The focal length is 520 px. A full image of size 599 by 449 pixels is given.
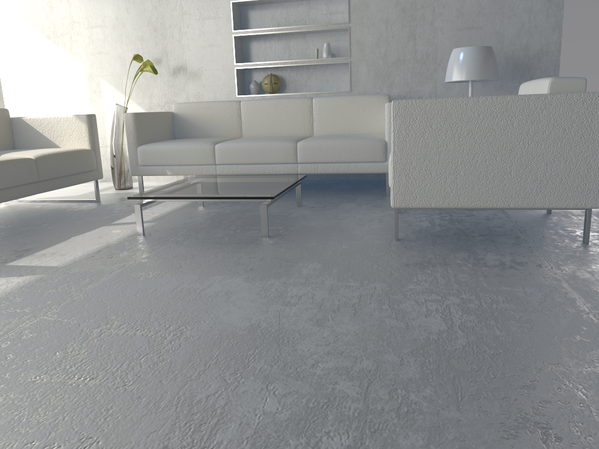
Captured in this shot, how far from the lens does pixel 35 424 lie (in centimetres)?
100

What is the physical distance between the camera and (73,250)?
2292mm

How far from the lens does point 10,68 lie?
4.61m

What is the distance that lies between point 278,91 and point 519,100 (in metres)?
2.61

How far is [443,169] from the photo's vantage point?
6.81ft

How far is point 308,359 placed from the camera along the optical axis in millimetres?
1216

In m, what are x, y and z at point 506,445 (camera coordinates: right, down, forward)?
(0.35, 0.38, 0.88)

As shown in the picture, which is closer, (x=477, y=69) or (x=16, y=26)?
(x=477, y=69)

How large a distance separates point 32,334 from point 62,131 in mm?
2428

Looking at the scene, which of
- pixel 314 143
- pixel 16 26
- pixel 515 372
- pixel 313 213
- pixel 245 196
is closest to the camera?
pixel 515 372

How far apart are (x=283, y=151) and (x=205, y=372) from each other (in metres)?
2.37

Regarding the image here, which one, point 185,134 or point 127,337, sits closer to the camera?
point 127,337

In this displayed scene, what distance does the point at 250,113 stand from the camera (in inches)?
157

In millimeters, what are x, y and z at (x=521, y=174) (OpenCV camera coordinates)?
(863, -195, 2017)

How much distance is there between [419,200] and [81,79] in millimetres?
3551

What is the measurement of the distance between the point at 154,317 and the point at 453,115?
134 centimetres

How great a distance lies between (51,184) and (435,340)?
260 centimetres

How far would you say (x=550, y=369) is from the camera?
1.13 meters

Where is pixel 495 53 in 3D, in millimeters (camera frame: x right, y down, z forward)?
(1427, -1244, 3771)

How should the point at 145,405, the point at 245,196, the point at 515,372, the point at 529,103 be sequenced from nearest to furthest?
the point at 145,405 → the point at 515,372 → the point at 529,103 → the point at 245,196

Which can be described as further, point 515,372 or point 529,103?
point 529,103

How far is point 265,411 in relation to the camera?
1.01 m

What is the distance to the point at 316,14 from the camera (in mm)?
4174
